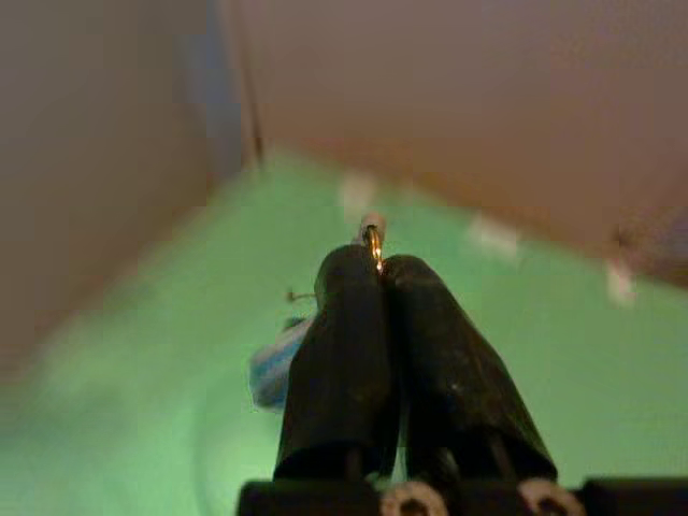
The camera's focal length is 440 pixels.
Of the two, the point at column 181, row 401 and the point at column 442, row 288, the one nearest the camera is the point at column 442, row 288.
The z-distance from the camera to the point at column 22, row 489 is 267 mm.
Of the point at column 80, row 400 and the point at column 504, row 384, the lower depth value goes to the point at column 504, row 384.
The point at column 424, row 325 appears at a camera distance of 67 mm.
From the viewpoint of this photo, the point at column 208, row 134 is 861 mm away.
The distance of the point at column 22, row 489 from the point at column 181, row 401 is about 100 mm.
